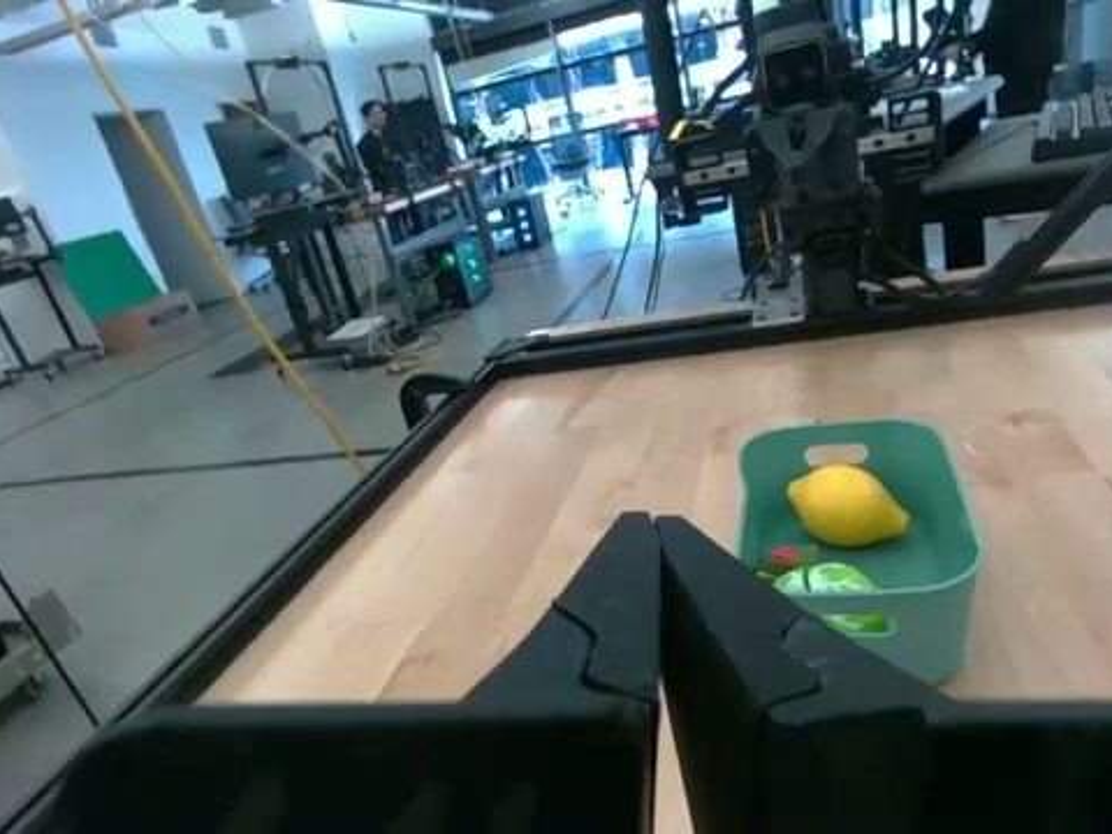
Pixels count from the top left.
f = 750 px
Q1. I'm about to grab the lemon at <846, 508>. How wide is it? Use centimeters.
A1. roughly 4.5 centimeters

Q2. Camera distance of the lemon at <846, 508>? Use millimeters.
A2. It's roughly 387 millimeters from the lens.

